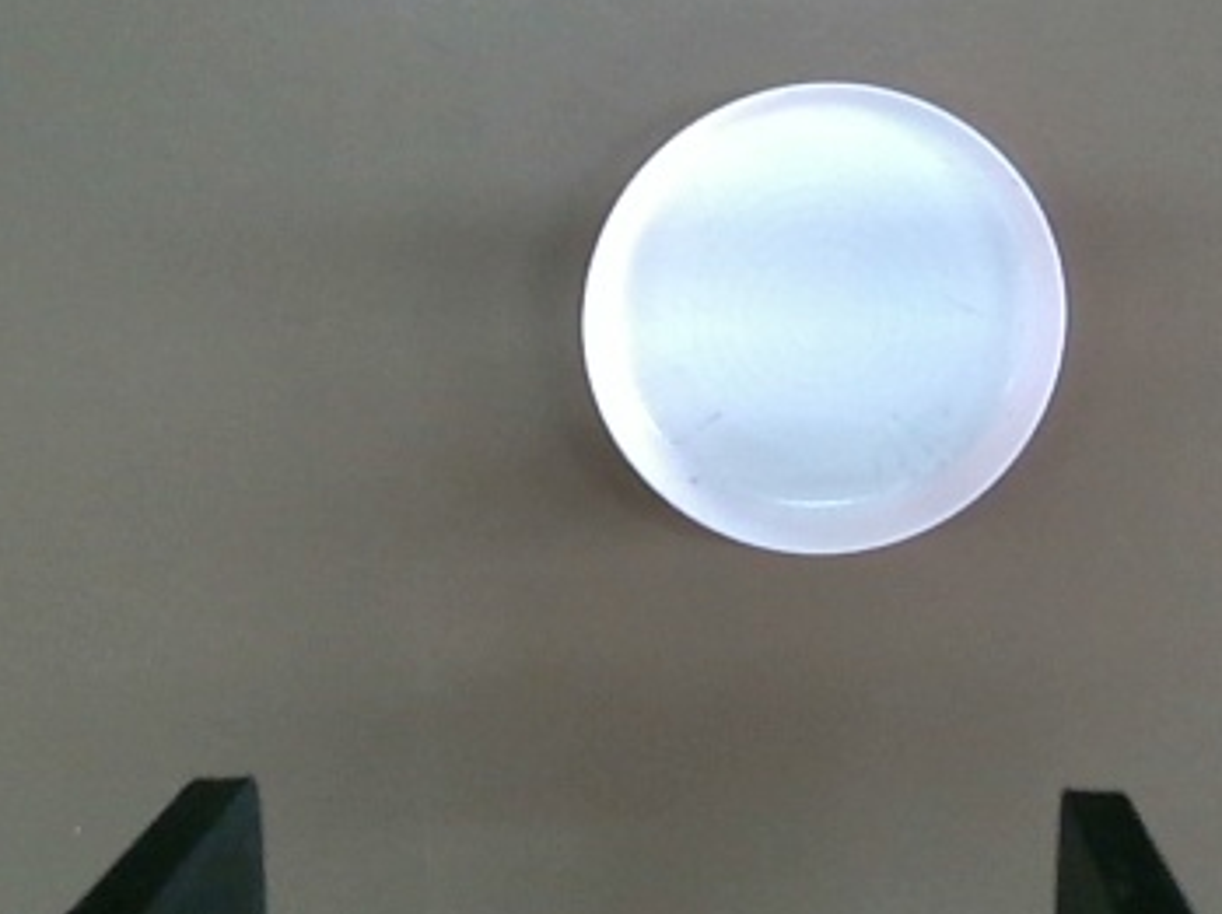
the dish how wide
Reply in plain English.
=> The true width of the dish is 7.3in.
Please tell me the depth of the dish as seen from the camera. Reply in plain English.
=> The image puts the dish at a depth of 21.0in.
